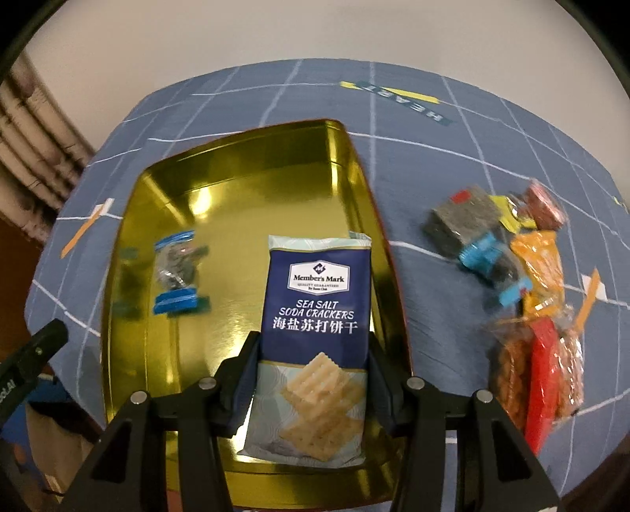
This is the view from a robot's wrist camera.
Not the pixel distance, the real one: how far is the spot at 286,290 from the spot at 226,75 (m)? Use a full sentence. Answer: distance from the spot at 286,290 to the spot at 226,75 is roughly 0.447 metres
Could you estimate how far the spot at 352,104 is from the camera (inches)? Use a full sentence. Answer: The depth of the spot at 352,104 is 9.3 inches.
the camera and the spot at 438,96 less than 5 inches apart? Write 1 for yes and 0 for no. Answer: 0
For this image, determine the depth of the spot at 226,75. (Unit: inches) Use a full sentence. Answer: The spot at 226,75 lies at roughly 12.5 inches from the camera.
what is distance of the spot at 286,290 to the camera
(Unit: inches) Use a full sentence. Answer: In this image, the depth of the spot at 286,290 is roughly 4.6 inches.
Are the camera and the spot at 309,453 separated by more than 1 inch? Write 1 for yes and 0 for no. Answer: 1
